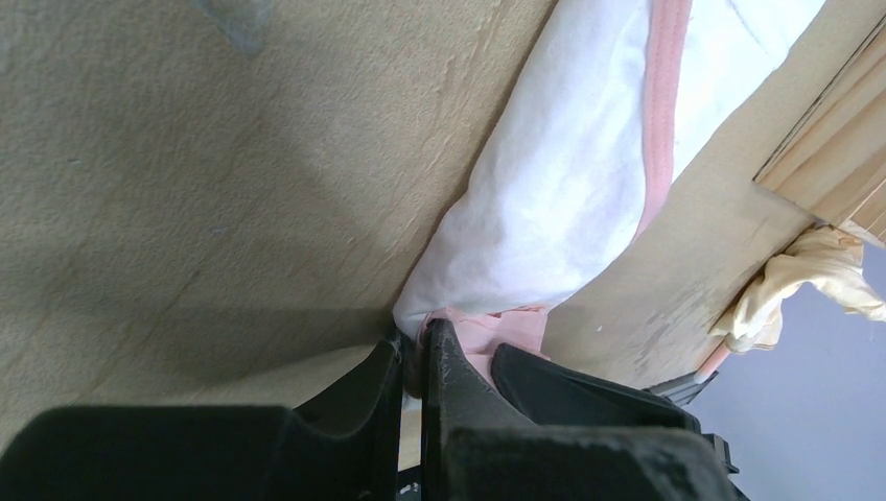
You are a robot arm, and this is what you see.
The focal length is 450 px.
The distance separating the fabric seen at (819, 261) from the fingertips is 17.3 in.
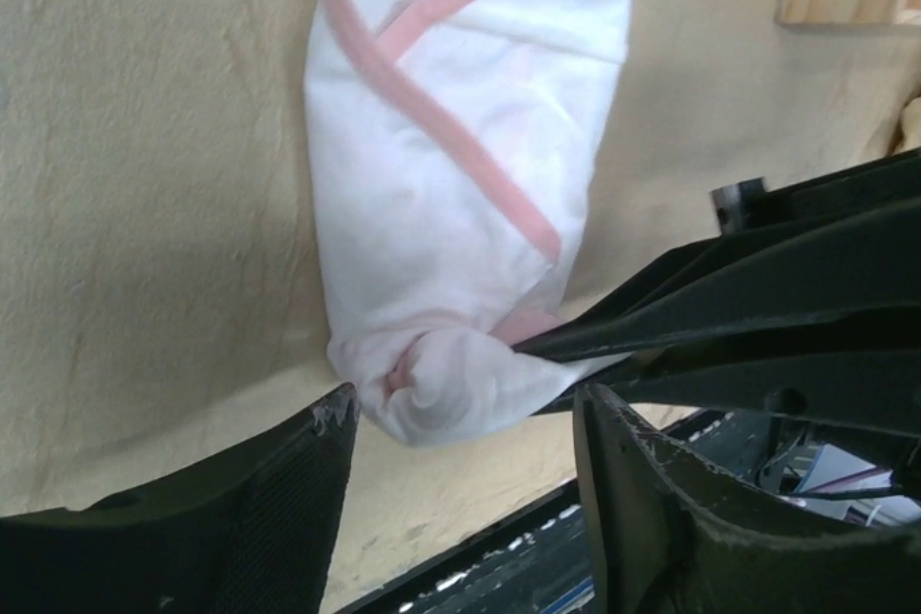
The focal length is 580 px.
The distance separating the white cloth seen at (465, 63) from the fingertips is 3.5 in.
